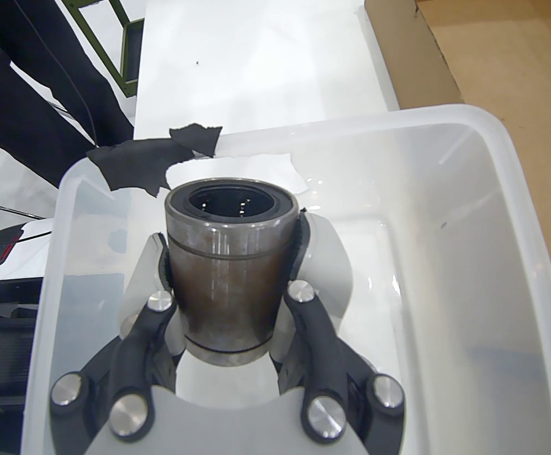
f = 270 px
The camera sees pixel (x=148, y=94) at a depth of 25.5 centimetres.
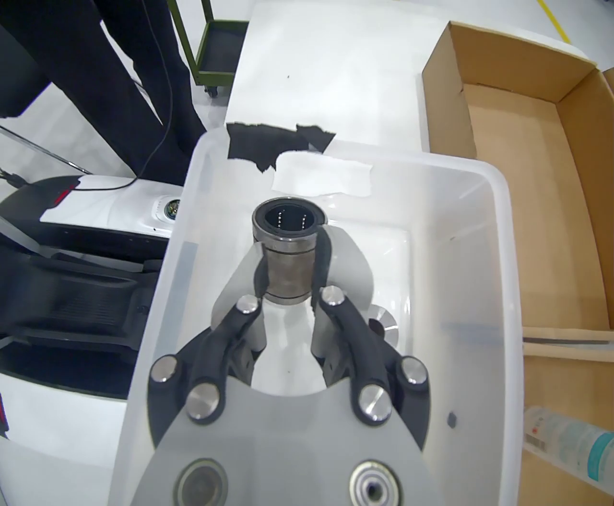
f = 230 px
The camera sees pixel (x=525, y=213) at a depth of 23.1 centimetres.
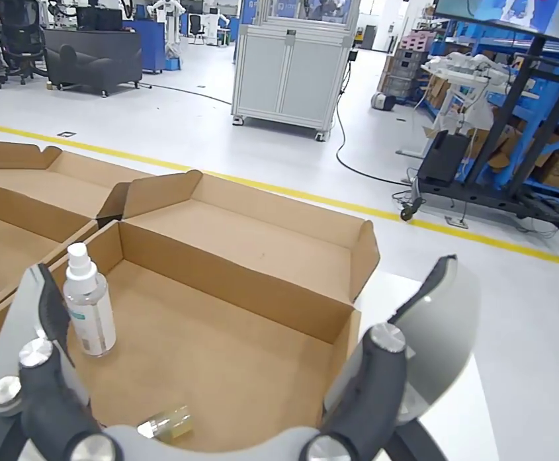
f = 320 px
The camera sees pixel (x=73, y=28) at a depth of 243.8 centimetres.
